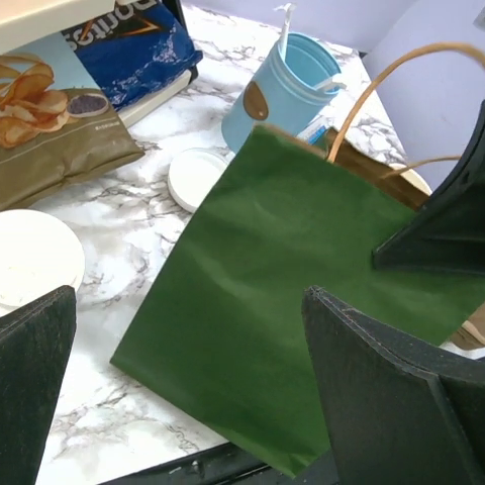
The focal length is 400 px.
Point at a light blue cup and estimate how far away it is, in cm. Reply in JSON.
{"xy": [285, 83], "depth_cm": 49.0}
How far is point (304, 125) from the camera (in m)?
0.557
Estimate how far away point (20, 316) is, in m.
0.111
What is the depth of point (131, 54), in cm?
49.2
